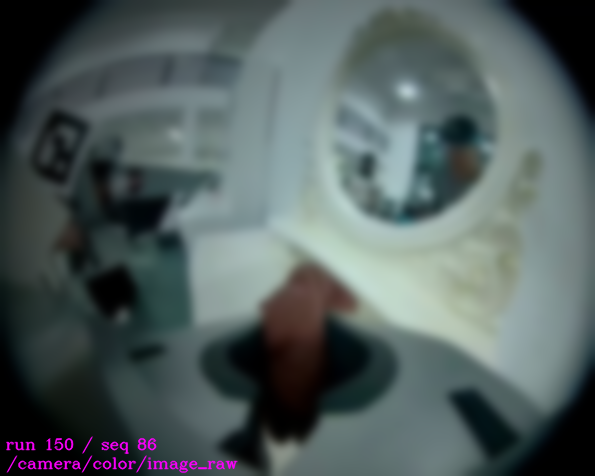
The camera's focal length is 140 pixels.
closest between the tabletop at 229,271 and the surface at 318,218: The tabletop at 229,271.
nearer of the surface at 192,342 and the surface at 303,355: The surface at 192,342.
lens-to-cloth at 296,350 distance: 7.2 cm.
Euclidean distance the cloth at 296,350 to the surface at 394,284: 27.6 cm.
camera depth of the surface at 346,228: 38.0 cm.
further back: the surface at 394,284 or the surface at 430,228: The surface at 394,284.
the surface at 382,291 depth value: 23.5 cm.
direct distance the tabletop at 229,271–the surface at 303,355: 37.1 cm.
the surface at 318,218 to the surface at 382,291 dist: 31.4 cm.
